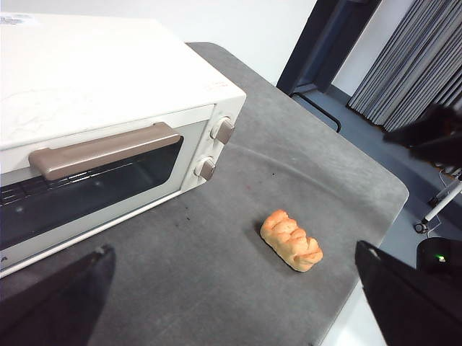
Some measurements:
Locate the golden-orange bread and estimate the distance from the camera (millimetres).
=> <291, 240>, 516 mm
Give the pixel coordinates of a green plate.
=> no green plate visible
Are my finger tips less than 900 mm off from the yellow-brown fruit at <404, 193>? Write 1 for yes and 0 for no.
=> not in the image
